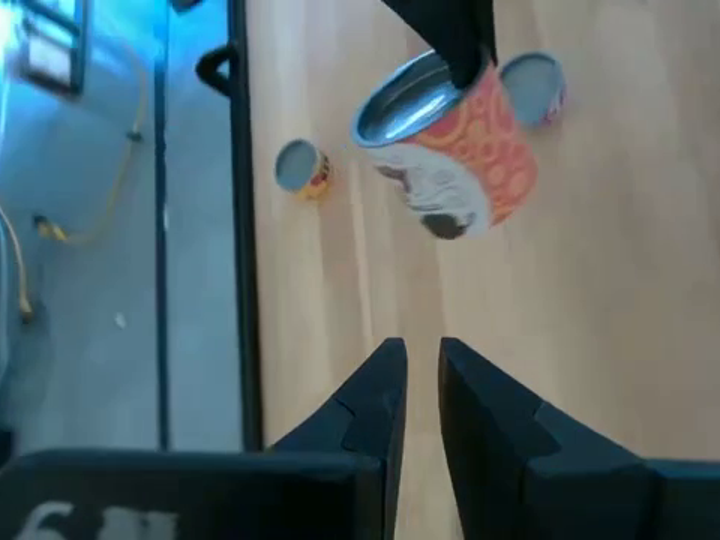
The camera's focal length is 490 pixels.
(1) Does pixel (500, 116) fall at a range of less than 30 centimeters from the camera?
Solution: yes
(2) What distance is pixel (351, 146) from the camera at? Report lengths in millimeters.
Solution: 581 millimeters
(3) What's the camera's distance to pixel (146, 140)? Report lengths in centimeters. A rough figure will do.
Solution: 232 centimeters
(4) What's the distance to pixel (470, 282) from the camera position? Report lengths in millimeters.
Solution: 478 millimeters
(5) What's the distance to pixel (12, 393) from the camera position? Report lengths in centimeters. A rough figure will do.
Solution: 253 centimeters
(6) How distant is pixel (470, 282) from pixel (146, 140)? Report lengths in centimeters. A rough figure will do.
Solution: 224 centimeters
